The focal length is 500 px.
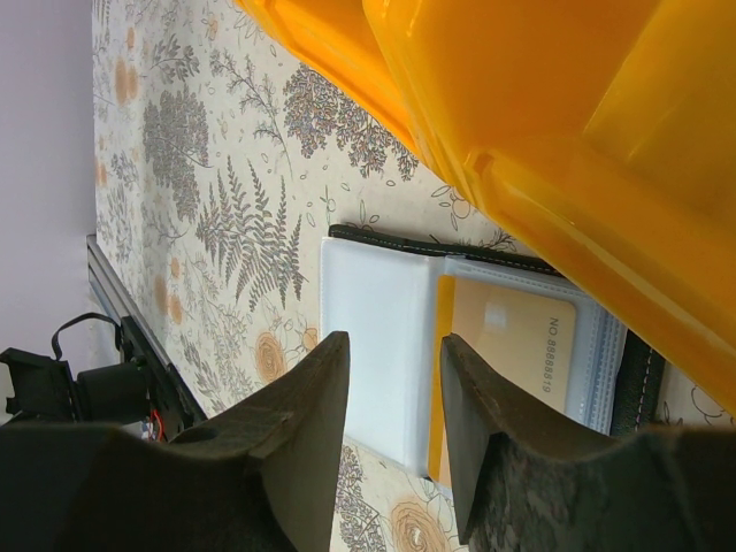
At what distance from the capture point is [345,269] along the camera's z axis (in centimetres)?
21.9

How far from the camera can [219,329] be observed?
1.282 ft

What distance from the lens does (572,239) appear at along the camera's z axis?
0.360 ft

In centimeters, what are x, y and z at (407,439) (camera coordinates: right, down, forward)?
(1.7, 7.0, 20.9)

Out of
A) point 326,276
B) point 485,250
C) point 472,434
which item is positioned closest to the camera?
point 472,434

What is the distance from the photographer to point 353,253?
215 mm

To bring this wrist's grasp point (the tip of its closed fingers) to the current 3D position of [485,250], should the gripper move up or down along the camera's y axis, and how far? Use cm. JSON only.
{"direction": "up", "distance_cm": 3.0}

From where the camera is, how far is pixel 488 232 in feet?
0.60

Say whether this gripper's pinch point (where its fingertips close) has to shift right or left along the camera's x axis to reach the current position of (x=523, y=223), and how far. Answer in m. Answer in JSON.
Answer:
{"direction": "right", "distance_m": 0.031}

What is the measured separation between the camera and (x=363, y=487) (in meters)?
0.26

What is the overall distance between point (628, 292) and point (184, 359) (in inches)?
17.03

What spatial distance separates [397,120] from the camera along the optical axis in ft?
0.53

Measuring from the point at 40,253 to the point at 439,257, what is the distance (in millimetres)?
705

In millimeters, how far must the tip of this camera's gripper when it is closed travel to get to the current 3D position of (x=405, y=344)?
55

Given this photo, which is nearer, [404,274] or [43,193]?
[404,274]

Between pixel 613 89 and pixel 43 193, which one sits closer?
pixel 613 89

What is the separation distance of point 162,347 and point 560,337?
0.46 m

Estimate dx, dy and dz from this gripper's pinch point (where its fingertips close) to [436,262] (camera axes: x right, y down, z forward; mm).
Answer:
(18, -25, 38)

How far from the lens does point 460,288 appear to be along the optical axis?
178mm

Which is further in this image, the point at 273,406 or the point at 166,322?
the point at 166,322

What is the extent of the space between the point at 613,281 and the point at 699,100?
2.32 inches

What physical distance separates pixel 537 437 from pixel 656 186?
0.09m

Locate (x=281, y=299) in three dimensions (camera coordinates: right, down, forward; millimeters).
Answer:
(-53, 15, 309)

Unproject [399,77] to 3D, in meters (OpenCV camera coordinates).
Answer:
(0.007, -0.043, 0.107)

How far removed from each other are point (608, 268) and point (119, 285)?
2.090ft

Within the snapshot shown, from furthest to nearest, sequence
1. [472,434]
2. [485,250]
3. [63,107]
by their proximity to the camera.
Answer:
[63,107] → [485,250] → [472,434]

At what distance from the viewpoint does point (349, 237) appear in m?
0.23
